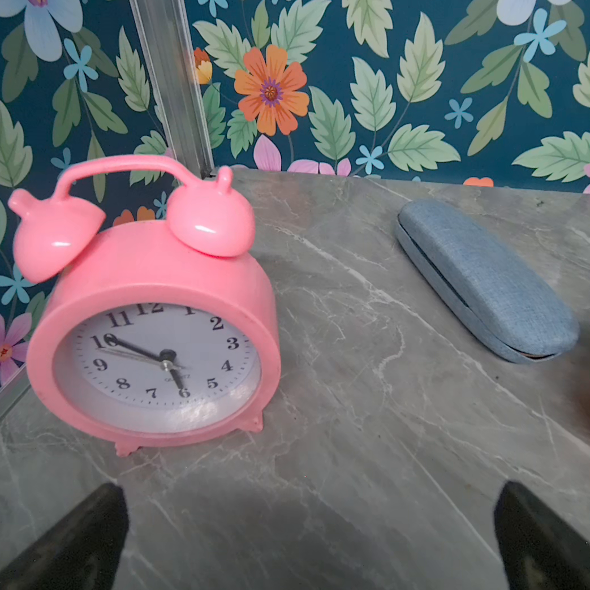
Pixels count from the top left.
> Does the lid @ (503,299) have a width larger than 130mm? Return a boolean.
false
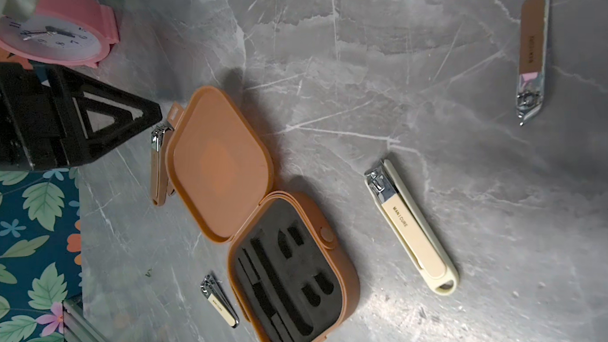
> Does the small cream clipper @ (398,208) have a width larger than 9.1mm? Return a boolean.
true
